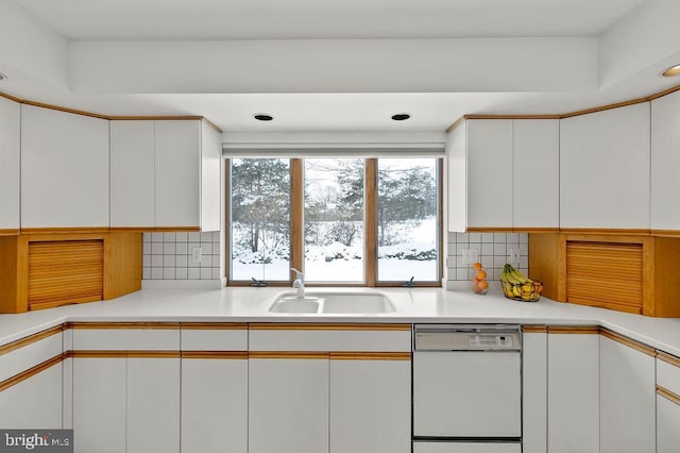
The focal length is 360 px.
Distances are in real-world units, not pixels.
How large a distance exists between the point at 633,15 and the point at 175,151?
2482mm

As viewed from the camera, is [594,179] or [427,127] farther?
[427,127]

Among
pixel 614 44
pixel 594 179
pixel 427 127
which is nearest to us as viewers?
pixel 614 44

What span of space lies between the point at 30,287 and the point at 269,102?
5.67 ft

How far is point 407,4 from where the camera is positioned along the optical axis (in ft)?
5.20

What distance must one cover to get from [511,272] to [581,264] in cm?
40

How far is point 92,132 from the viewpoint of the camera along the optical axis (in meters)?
2.19

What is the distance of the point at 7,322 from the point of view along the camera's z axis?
6.00 feet

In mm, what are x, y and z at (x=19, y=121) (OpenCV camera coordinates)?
(-1704, -557, 1911)

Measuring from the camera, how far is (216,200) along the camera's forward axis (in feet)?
8.50

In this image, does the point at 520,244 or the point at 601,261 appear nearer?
the point at 601,261

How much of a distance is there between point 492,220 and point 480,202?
0.13 metres

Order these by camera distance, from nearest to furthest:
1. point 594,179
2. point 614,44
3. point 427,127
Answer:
point 614,44
point 594,179
point 427,127

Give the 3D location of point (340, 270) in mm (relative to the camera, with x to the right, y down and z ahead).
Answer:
(4, 344, 2801)

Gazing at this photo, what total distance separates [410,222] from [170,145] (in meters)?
1.77

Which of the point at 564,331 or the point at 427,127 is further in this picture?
the point at 427,127

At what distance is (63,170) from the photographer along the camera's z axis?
6.79 feet

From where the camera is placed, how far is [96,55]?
1855 millimetres

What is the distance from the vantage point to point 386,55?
6.02 feet

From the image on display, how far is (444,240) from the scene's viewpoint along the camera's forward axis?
272 cm

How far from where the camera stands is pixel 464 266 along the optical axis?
2.66 meters

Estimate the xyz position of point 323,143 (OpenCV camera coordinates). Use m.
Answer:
(-0.12, -0.61, 2.61)

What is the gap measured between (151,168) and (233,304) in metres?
1.01
